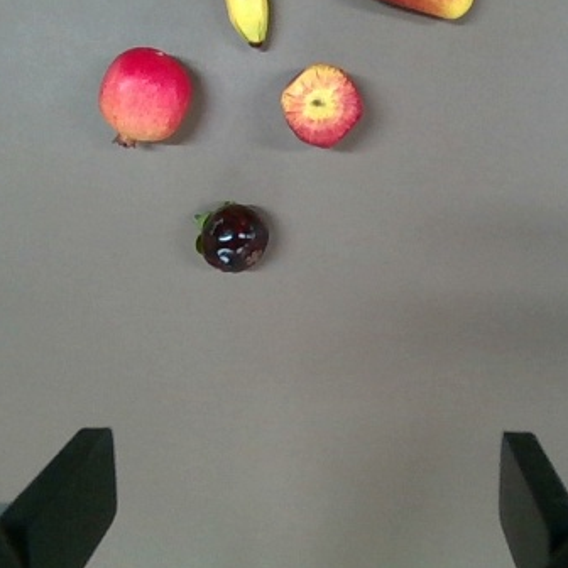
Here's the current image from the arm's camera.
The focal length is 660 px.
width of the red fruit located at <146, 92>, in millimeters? 68mm
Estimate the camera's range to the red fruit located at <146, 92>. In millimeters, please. 533mm
